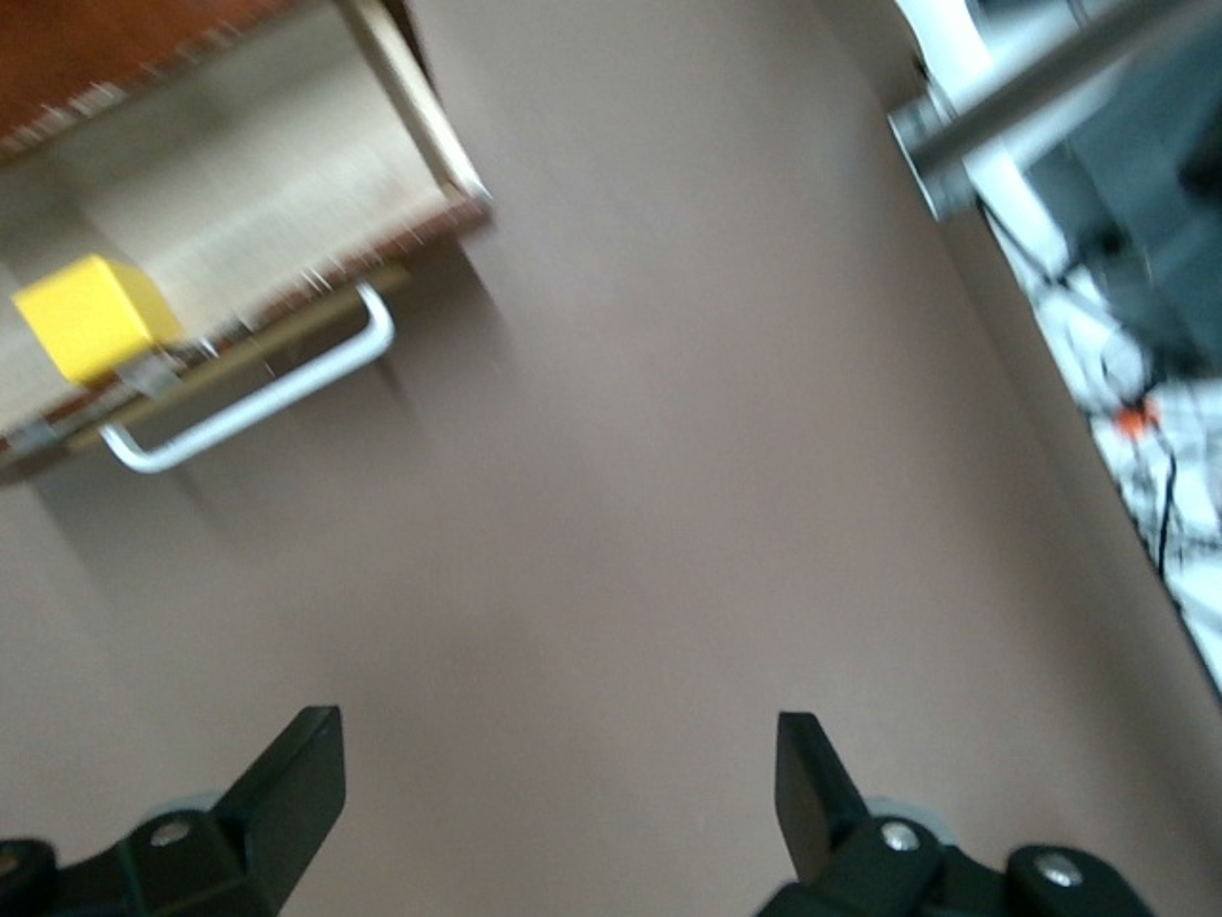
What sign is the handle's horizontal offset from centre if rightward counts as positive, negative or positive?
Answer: negative
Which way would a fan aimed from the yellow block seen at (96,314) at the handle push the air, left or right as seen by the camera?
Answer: right
